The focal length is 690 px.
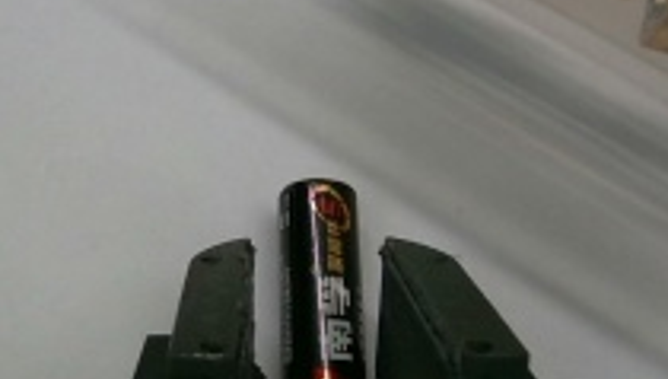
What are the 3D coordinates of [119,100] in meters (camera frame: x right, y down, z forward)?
(-0.044, -0.018, 0.140)

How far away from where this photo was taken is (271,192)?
0.437 ft

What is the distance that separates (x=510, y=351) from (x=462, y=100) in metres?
0.08

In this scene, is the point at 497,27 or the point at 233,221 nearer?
the point at 233,221

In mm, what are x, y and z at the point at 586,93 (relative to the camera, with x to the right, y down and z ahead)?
(51, -19, 148)

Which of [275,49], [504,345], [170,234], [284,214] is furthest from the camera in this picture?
[275,49]

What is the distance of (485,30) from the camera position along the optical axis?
15.3 cm

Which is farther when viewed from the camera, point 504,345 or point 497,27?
point 497,27

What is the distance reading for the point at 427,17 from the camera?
153mm

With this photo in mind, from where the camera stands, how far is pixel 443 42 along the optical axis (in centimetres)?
15.1

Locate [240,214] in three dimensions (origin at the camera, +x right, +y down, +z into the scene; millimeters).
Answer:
(-18, 5, 131)

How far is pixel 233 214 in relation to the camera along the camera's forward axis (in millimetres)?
130

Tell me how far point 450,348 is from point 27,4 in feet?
0.41

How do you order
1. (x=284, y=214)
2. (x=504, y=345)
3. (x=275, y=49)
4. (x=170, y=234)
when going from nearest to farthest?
(x=504, y=345) → (x=284, y=214) → (x=170, y=234) → (x=275, y=49)

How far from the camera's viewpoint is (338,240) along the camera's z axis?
9.8 centimetres

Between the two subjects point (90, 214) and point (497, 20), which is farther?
point (497, 20)

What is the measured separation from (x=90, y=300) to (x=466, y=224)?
71 mm

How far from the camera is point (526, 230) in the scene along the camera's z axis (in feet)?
0.44

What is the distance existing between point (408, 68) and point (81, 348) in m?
0.09

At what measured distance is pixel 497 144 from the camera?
0.464ft

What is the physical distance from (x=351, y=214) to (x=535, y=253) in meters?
0.05

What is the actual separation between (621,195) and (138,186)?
93mm

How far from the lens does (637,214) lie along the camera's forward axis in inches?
5.38
